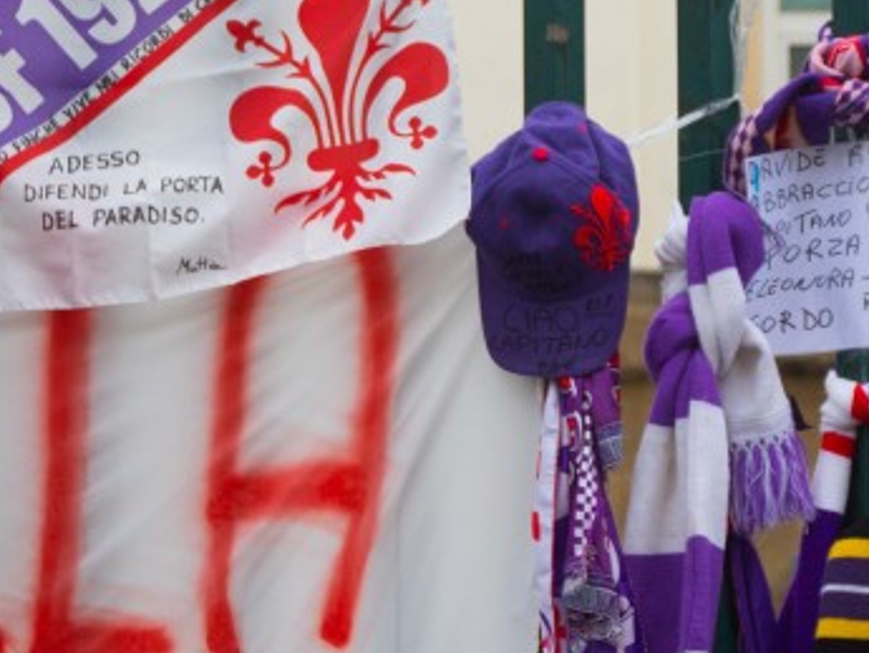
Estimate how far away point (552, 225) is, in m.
3.789
